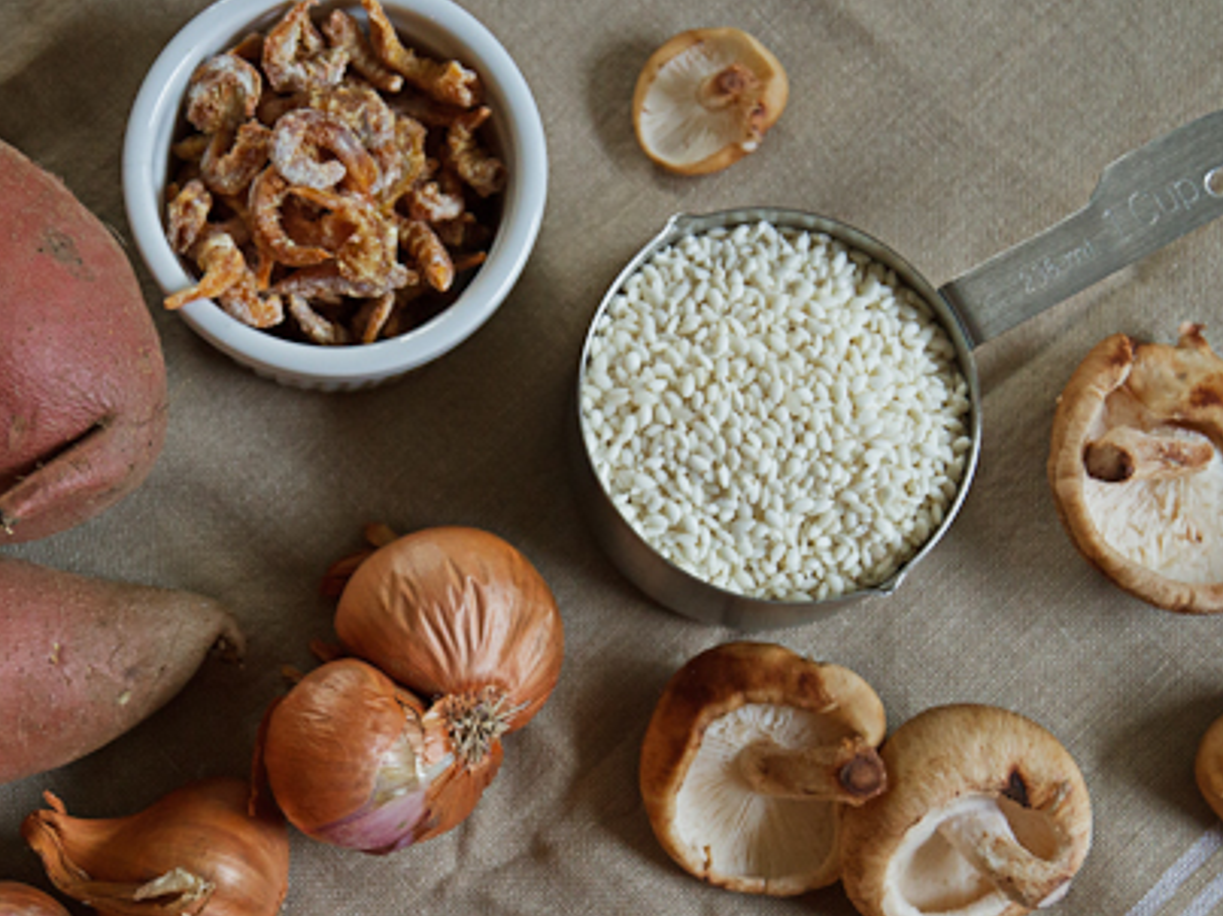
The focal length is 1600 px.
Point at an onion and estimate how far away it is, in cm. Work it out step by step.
Position in the image: (414, 690)
Edge pixels: (314, 835), (514, 550)
Span in the image = √((514 - 314)² + (835 - 550)²) = 348 px
Real span ≈ 6.9 cm
Distance = focal length · real span / span in the image = 1600 · 6.9 / 348 = 31.7 cm
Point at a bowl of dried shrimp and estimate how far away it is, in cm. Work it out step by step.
Position in the image: (335, 177)
Edge pixels: (122, 159), (544, 192)
Span in the image = √((544 - 122)² + (192 - 159)²) = 423 px
Real span ≈ 8.5 cm
Distance = focal length · real span / span in the image = 1600 · 8.5 / 423 = 32.2 cm
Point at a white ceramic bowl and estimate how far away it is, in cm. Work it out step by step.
Position in the image: (426, 34)
Edge pixels: (138, 95), (532, 247)
Span in the image = √((532 - 138)² + (247 - 95)²) = 422 px
Real span ≈ 8.5 cm
Distance = focal length · real span / span in the image = 1600 · 8.5 / 422 = 32.2 cm
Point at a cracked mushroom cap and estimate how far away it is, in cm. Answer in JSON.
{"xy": [1185, 477], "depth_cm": 35.1}
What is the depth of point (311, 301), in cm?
32.8
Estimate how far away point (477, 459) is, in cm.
35.5
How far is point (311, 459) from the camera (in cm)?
35.2
